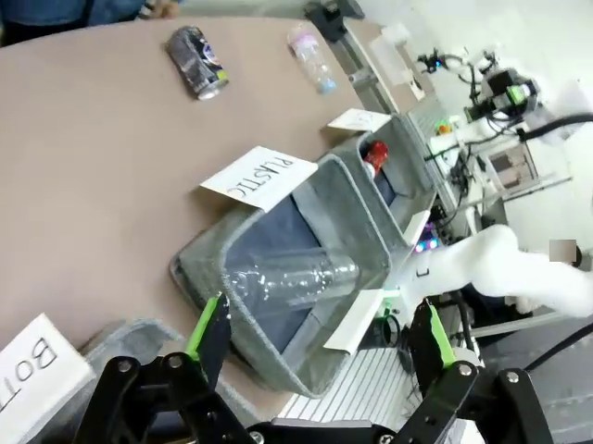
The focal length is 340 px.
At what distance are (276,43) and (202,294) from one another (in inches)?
22.29

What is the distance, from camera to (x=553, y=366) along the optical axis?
2.114m

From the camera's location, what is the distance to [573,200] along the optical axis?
208.4 centimetres

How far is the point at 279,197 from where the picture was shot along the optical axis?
14.85 inches

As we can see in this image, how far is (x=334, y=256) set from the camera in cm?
55.7

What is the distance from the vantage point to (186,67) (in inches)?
17.17

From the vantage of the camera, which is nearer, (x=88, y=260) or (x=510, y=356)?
(x=88, y=260)

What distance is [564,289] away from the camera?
534mm

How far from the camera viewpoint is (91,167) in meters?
0.326

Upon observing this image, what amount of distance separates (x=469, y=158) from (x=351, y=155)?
195.6 cm

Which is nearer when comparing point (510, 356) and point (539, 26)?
point (539, 26)

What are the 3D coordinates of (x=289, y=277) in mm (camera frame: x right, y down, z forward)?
(-10, 75, 489)

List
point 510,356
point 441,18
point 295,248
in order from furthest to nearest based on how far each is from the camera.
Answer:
point 510,356
point 441,18
point 295,248

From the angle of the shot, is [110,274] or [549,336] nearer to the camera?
[110,274]

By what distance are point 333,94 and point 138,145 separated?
20.32 inches

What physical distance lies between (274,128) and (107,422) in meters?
0.547

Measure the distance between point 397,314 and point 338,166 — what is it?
0.543 metres

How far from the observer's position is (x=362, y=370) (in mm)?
780

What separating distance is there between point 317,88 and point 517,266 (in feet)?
1.926

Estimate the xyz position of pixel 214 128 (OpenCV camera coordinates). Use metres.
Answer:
(-0.121, -0.146, 0.471)

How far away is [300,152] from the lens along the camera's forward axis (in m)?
0.599

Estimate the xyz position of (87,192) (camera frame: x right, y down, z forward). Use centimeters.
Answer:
(-22.8, -3.7, 31.7)

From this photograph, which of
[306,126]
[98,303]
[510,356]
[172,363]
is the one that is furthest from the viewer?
[510,356]
